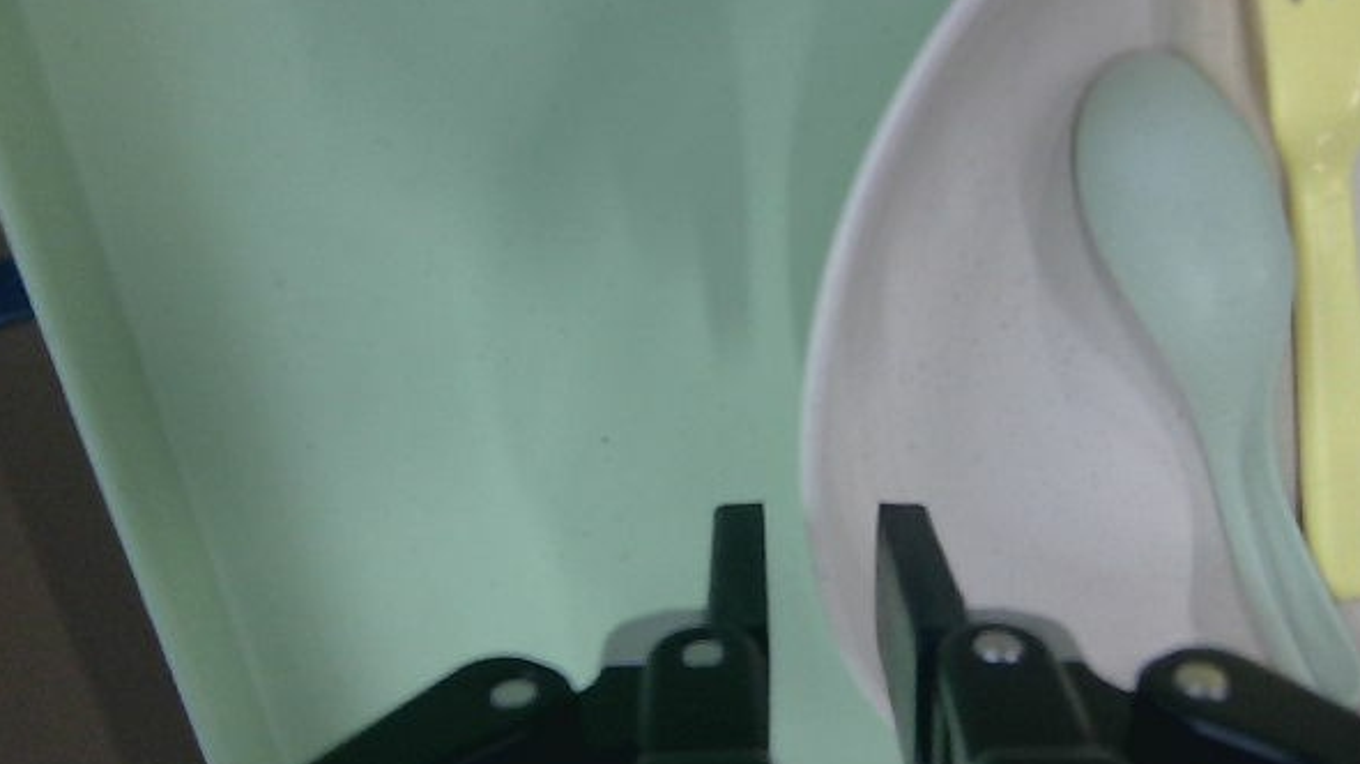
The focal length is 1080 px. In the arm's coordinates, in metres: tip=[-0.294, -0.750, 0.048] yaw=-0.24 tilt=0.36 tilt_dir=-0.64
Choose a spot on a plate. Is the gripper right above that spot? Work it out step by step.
Plate: pixel (988, 387)
Going straight down, the gripper lands at: (825, 578)
Gap right in the picture ≈ 0.052 m
Gap up in the picture ≈ 0.005 m
Picture right, in the arm's axes = (cos(yaw), sin(yaw)) = (cos(-0.24), sin(-0.24)) = (0.971, -0.238)
Picture up, in the arm's axes = (-sin(yaw), cos(yaw)) = (0.238, 0.971)
Move = gap right × picture right + gap up × picture up = 0.052 × (0.971, -0.238) + 0.005 × (0.238, 0.971) = (0.052, -0.008) m
Goal = tip + move = (-0.294, -0.750) + (0.052, -0.008) = (-0.242, -0.758) m
Length of the move = √(0.052² + (-0.008)²) = 0.053 m
Lined up (within 0.02 m)? 0.053 ≥ 0.02, so no
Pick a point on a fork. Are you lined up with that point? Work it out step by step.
Fork: pixel (1324, 21)
Going straight down, the gripper lands at: (825, 578)
Gap right in the picture ≈ 0.109 m
Gap up in the picture ≈ 0.073 m
Picture right, in the arm's axes = (cos(yaw), sin(yaw)) = (cos(-0.24), sin(-0.24)) = (0.971, -0.238)
Picture up, in the arm's axes = (-sin(yaw), cos(yaw)) = (0.238, 0.971)
Move = gap right × picture right + gap up × picture up = 0.109 × (0.971, -0.238) + 0.073 × (0.238, 0.971) = (0.123, 0.045) m
Goal = tip + move = (-0.294, -0.750) + (0.123, 0.045) = (-0.171, -0.705) m
Length of the move = √(0.123² + 0.045²) = 0.131 m
Lined up (within 0.02 m)? 0.131 ≥ 0.02, so no
